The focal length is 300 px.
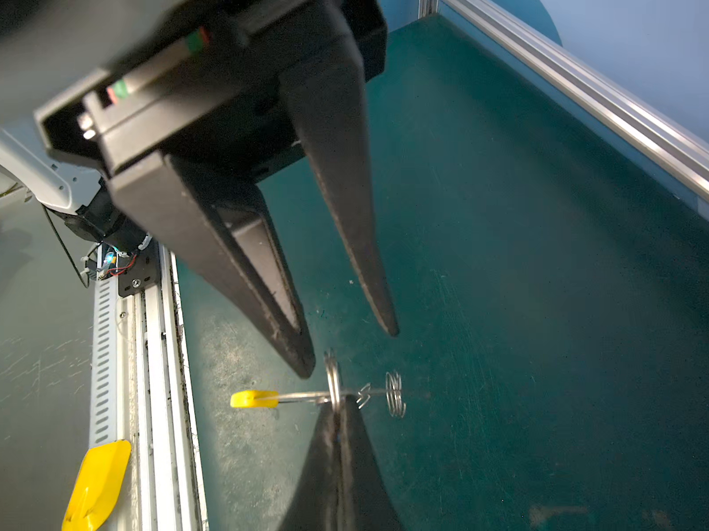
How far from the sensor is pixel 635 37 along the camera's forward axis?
0.417 metres

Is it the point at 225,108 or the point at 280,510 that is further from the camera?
the point at 280,510

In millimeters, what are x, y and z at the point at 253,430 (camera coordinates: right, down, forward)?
(-128, 191, 378)

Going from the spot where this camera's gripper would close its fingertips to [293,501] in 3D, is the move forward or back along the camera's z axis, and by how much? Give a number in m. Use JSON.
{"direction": "back", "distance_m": 0.032}

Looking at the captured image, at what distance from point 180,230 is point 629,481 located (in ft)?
1.481

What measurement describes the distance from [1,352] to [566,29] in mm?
1045

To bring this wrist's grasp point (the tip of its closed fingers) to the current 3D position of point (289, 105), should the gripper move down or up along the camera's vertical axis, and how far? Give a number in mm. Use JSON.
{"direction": "up", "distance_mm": 80}

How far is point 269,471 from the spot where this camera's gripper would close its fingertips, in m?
0.332

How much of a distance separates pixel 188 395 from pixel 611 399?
0.505m

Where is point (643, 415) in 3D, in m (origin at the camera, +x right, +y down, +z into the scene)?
(0.300, 0.146, 0.349)

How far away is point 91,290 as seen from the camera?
1.592 feet

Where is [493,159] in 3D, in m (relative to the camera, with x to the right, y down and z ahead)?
(0.228, -0.167, 0.502)

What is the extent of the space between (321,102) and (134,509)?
491 mm

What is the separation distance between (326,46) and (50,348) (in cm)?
63.8

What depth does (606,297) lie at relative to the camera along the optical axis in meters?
0.399

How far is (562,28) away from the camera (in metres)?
0.488

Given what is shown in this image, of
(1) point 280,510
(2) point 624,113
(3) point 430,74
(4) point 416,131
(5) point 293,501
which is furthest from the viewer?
(3) point 430,74

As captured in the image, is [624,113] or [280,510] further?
[624,113]

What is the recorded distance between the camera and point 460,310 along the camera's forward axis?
0.410m

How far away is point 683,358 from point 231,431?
527 mm

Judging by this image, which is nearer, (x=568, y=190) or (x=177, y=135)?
(x=177, y=135)

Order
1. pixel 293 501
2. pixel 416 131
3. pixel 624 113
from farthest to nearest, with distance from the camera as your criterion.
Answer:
pixel 416 131 > pixel 624 113 > pixel 293 501

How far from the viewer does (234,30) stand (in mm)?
64

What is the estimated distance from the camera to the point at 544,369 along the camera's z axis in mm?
374

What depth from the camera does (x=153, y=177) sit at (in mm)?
70

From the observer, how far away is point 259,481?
0.357 metres

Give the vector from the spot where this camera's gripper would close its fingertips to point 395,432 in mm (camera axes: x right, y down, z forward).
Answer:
(54, 135, 266)
